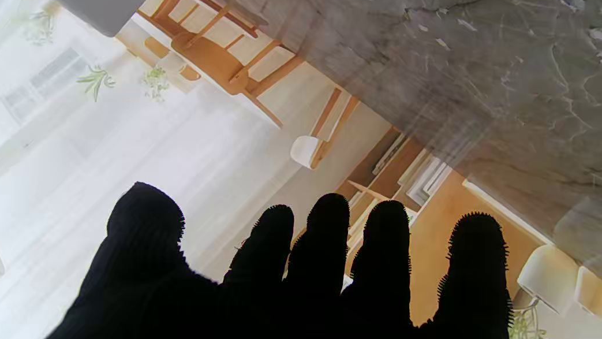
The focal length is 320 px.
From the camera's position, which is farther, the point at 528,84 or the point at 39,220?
the point at 39,220

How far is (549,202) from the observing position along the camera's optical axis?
0.329 metres

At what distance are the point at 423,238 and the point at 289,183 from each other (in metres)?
0.205

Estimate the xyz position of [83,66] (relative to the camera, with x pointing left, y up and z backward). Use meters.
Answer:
(0.387, 0.184, -0.553)

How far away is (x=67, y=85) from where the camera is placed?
0.541m

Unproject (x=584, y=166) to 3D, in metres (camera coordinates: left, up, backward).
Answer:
(-0.209, 0.002, -0.231)

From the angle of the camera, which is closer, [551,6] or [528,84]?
[551,6]

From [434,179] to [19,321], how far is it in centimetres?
61.7

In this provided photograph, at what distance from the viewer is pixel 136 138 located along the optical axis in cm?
49.6

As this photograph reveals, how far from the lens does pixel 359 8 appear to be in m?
0.261

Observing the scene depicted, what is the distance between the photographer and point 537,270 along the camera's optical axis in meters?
0.436

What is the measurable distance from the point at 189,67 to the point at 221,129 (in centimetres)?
13.3

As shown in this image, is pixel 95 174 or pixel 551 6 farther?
pixel 95 174

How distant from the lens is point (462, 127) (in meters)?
0.322

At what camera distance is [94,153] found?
49.2 centimetres

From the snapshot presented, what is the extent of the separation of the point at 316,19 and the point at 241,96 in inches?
8.16

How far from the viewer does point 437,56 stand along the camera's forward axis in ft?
0.796

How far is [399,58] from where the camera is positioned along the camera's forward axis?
286 millimetres

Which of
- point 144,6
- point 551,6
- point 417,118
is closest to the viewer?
point 551,6

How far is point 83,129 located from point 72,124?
2.3 centimetres

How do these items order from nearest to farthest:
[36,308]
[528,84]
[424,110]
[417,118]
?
[528,84] → [424,110] → [417,118] → [36,308]

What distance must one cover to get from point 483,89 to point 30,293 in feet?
1.967

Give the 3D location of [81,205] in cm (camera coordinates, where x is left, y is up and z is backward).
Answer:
(33.1, -5.5, -46.9)
